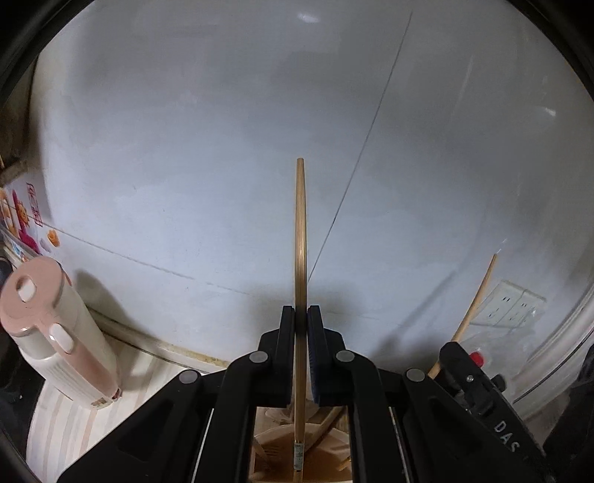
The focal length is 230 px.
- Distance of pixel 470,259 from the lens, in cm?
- About 20.6cm.
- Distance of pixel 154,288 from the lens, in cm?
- About 24.5cm.
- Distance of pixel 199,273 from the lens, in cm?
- About 22.6cm.
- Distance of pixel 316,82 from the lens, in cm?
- About 12.4cm.
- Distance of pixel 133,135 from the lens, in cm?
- About 13.8cm.
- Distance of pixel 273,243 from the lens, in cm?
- About 20.2cm.
